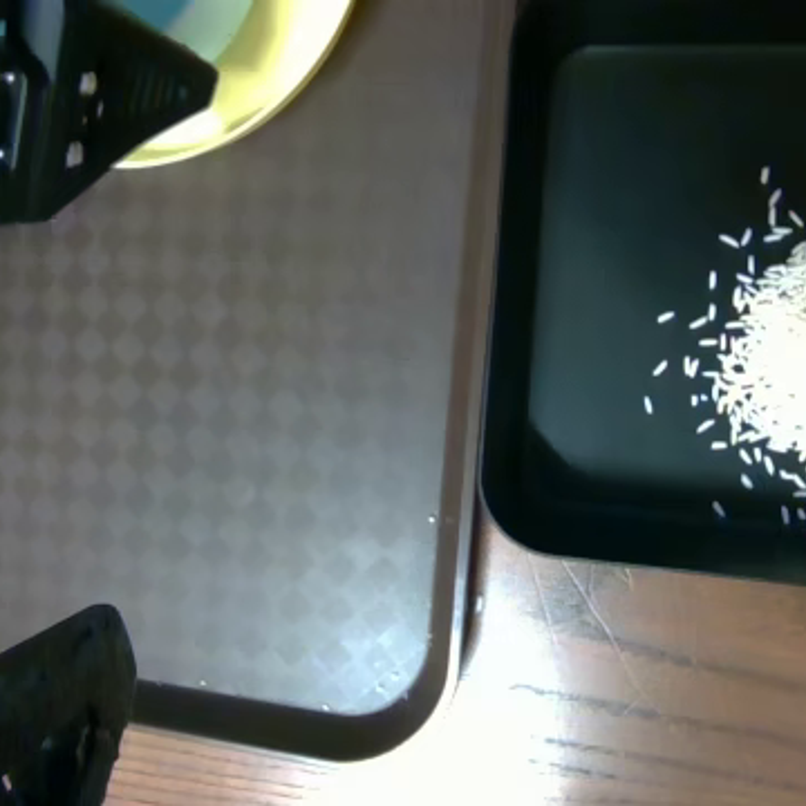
Are my finger tips less than 4 in off from the black tray at pixel (672, 90)? Return a boolean.
False
Is the round yellow plate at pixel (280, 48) to the gripper's left or to its right?
left
Could you work out how far sideways the hand must move to line up with the brown tray at pixel (209, 343), in inches?
4.2 left
Based on the hand-eye camera, up or down to aim at the round yellow plate?
up
In gripper-forward terms, how far away is the brown tray at pixel (209, 343) from the tips, in inches? Just the number.
7.9
